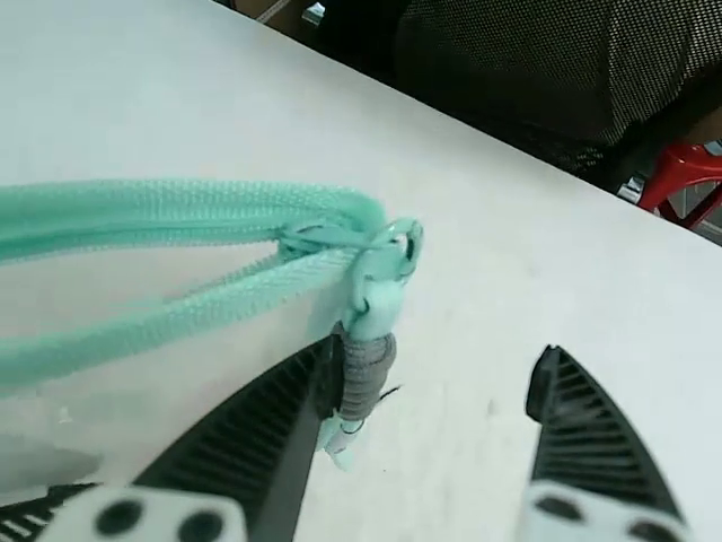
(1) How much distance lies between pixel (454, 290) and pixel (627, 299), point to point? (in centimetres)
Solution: 15cm
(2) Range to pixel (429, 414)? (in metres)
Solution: 0.32m
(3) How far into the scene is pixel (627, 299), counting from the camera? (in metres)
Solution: 0.41m
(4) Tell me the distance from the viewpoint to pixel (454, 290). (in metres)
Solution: 0.37m
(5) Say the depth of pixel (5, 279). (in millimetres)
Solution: 300mm
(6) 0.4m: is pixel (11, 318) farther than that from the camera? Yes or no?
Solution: no
